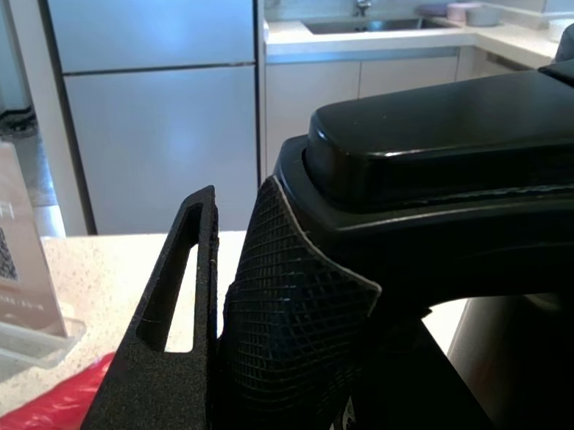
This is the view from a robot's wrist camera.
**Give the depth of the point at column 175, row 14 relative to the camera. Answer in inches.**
57.0 inches.

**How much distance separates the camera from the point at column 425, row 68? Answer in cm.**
164.0 centimetres.

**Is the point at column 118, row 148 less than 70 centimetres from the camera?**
No.

